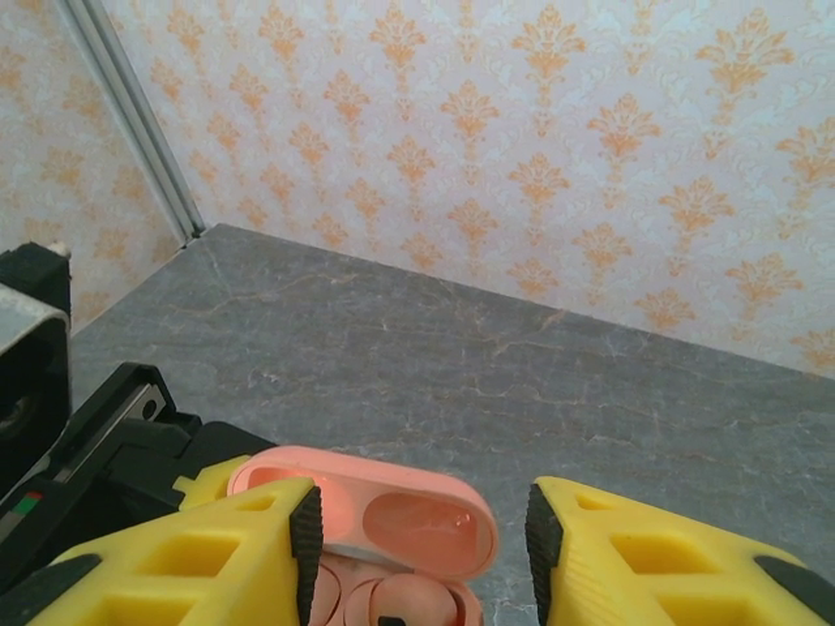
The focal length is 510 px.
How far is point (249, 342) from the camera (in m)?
0.606
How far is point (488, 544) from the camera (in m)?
0.107
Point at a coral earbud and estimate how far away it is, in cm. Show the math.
Location: (405, 599)
Endpoints: (371, 599), (454, 599)
Size in the image = 454 - 371 = 83 px
Actual size: about 1.8 cm
Distance = focal length * actual size / size in the image = 510 * 1.8 / 83 = 11.1 cm
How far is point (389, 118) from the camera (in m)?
0.535
